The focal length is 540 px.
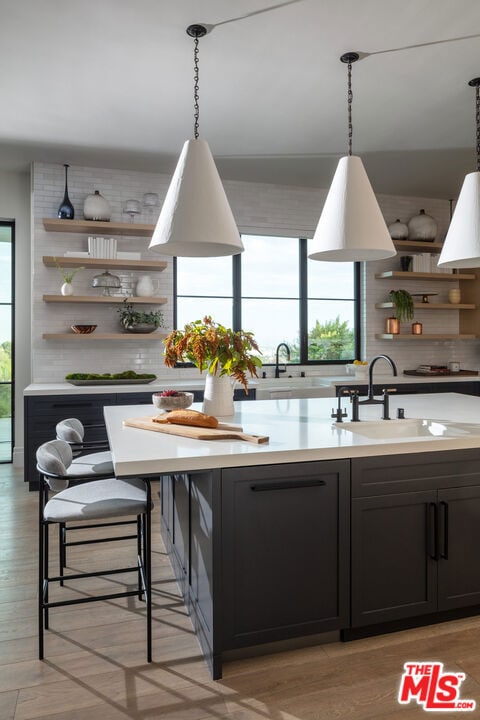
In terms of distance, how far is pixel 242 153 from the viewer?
5.23 m

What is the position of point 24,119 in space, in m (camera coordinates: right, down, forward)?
(-1.76, -1.97, 4.46)

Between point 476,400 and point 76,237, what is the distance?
4134mm

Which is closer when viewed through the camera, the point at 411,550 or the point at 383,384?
the point at 411,550

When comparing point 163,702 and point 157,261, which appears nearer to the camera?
point 163,702

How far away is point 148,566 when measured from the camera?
7.30 feet

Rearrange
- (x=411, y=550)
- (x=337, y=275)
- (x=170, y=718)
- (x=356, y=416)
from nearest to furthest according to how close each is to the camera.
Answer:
(x=170, y=718)
(x=411, y=550)
(x=356, y=416)
(x=337, y=275)

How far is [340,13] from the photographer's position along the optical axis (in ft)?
9.96

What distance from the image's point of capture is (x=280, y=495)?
7.13 ft

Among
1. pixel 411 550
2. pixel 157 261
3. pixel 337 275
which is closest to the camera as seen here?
pixel 411 550

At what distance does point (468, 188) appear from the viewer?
2.99 m

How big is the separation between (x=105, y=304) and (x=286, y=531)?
4.15m

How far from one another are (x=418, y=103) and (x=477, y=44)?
80cm

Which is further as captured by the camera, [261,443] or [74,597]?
[74,597]

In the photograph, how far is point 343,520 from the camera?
2.27 meters

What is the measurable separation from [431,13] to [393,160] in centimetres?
242

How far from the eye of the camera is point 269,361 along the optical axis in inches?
251

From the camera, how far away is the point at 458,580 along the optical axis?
2.47m

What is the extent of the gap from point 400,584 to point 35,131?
4.50 m

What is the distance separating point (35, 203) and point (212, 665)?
4.78 metres

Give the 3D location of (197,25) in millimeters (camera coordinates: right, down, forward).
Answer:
(-244, -1922, 3127)

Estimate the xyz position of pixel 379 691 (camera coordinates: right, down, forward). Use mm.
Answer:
(527, 1251, 2055)

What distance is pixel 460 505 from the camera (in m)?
2.46
